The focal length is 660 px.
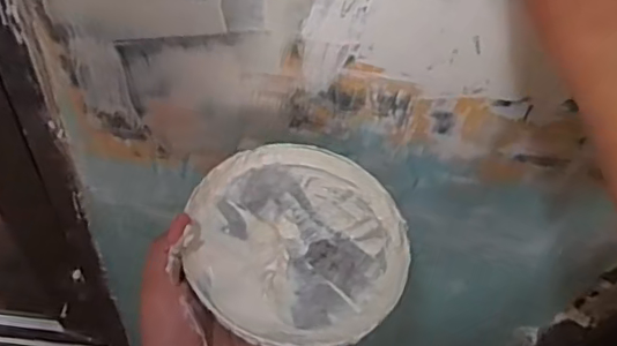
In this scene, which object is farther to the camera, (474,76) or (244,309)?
(474,76)

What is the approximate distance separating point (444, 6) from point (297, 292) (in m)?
0.213

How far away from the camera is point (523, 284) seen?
2.617 ft

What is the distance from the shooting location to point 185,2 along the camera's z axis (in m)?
0.451

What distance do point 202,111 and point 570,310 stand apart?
0.529 metres

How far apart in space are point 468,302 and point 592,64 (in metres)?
0.548

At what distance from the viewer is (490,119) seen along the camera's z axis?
1.769 feet

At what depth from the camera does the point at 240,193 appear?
47.3cm

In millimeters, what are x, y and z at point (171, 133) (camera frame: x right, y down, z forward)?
(-123, -36, 584)

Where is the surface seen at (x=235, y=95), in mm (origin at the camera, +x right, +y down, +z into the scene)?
(-60, -63, 532)

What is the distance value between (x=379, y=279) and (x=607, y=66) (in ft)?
0.627

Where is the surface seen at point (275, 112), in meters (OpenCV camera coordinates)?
(-0.027, -0.050, 0.545)

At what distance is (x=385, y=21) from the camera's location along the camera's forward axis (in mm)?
456

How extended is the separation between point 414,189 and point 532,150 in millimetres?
114

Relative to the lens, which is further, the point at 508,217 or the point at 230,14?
the point at 508,217

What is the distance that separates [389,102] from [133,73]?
0.205 meters

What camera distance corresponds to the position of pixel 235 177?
1.566 feet

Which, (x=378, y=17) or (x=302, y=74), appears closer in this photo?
(x=378, y=17)

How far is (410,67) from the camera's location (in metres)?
0.494

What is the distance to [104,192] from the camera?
66.6 centimetres

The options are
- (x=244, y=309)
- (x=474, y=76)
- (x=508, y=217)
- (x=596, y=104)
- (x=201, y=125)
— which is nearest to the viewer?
(x=596, y=104)

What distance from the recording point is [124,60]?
50.5 centimetres

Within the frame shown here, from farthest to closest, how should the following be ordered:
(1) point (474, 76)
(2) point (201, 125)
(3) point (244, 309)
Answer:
(2) point (201, 125) > (1) point (474, 76) > (3) point (244, 309)
